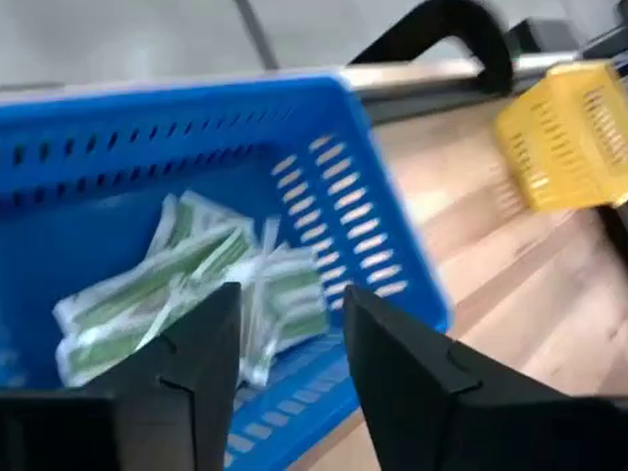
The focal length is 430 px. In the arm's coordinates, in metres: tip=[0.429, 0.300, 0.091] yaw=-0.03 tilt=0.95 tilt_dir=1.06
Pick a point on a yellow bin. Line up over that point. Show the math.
Yellow bin: pixel (579, 151)
Spot straight below the gripper: (181, 357)
Error right in the image ≈ 0.278 m
Error up in the image ≈ 0.168 m
Image right, in the arm's axes = (cos(yaw), sin(yaw)) = (cos(-0.03), sin(-0.03)) = (1.000, -0.030)
Image up, in the arm's axes = (-sin(yaw), cos(yaw)) = (0.030, 1.000)
Move = error right × image right + error up × image up = 0.278 × (1.000, -0.030) + 0.168 × (0.030, 1.000) = (0.283, 0.160) m
Target = tip + move = (0.429, 0.300) + (0.283, 0.160) = (0.712, 0.460) m
Length of the move = √(0.283² + 0.160²) = 0.325 m
Lined up before moving (within 0.02 m)? 0.325 ≥ 0.02, so no
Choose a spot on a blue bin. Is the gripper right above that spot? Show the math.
Blue bin: pixel (39, 179)
Spot straight below the gripper: (181, 357)
Error right in the image ≈ -0.064 m
Error up in the image ≈ 0.046 m
Image right, in the arm's axes = (cos(yaw), sin(yaw)) = (cos(-0.03), sin(-0.03)) = (1.000, -0.030)
Image up, in the arm's axes = (-sin(yaw), cos(yaw)) = (0.030, 1.000)
Move = error right × image right + error up × image up = -0.064 × (1.000, -0.030) + 0.046 × (0.030, 1.000) = (-0.063, 0.048) m
Target = tip + move = (0.429, 0.300) + (-0.063, 0.048) = (0.366, 0.348) m
Length of the move = √((-0.063)² + 0.048²) = 0.079 m
Lined up (within 0.02 m)? 0.079 ≥ 0.02, so no
